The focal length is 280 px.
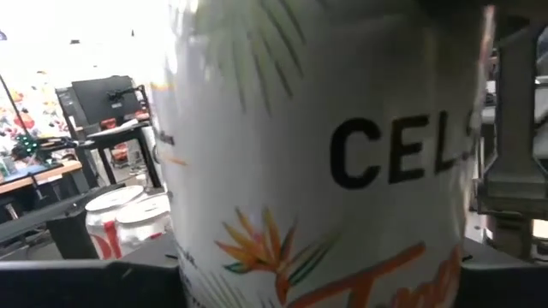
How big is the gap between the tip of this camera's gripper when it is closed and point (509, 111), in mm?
422

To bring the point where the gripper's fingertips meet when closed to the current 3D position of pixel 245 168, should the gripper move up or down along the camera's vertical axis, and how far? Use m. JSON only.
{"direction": "up", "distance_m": 0.017}

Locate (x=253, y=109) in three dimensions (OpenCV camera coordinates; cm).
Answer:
(-0.4, -0.8, 4.6)

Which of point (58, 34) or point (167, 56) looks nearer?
point (167, 56)

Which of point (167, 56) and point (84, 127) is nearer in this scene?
point (167, 56)

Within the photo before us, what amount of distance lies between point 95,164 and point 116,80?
0.915 metres

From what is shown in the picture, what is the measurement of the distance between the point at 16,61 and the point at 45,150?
168.3cm

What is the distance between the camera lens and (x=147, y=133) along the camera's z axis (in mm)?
3225

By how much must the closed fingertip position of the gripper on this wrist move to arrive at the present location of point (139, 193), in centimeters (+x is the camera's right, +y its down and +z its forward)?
(-15.4, 2.0, 18.2)

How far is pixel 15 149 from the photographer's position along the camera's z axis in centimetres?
237.9

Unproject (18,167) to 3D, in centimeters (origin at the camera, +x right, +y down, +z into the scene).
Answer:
(-223.3, 9.3, 237.4)

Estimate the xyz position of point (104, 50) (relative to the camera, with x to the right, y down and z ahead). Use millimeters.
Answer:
(-2402, -1480, 3843)

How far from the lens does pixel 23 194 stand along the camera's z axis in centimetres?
220.3

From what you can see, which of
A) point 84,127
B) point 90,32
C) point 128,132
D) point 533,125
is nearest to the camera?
point 533,125

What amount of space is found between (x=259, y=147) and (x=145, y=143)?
11.556ft

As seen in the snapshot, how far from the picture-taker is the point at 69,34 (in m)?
3.583

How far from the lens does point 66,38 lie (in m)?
3.567

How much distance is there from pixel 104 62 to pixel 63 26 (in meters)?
0.570

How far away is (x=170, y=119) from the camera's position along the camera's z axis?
53mm

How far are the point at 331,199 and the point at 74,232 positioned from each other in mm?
2331

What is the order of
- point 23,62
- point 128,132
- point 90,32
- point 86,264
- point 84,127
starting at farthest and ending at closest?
point 90,32 → point 23,62 → point 128,132 → point 84,127 → point 86,264

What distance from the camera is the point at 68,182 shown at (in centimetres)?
234.9

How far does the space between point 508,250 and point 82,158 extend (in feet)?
10.154

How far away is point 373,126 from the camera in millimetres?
46

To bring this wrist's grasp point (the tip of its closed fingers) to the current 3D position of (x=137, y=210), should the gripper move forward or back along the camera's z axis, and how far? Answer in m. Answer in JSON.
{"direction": "forward", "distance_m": 0.134}

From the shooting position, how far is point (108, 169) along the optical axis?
9.498ft

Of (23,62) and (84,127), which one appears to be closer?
(84,127)
